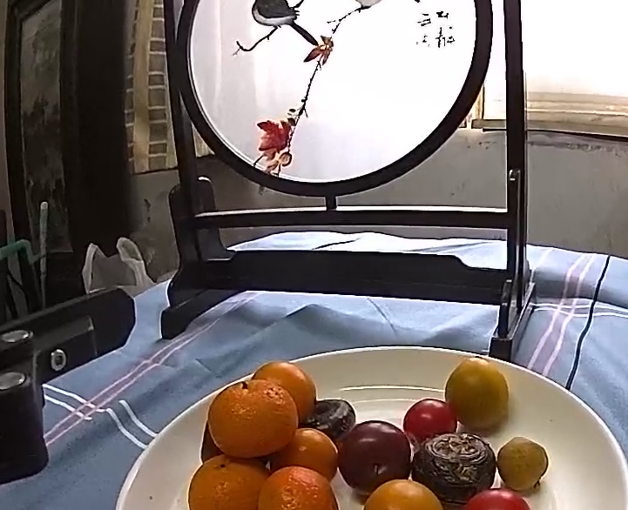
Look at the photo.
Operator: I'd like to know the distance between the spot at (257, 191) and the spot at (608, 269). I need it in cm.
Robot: 106.4 cm
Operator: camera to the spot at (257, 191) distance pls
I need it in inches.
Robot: 58.1 in
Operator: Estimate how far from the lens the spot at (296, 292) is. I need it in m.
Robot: 0.538 m
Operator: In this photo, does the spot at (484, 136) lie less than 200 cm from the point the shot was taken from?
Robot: yep
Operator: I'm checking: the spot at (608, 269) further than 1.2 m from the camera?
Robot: nope
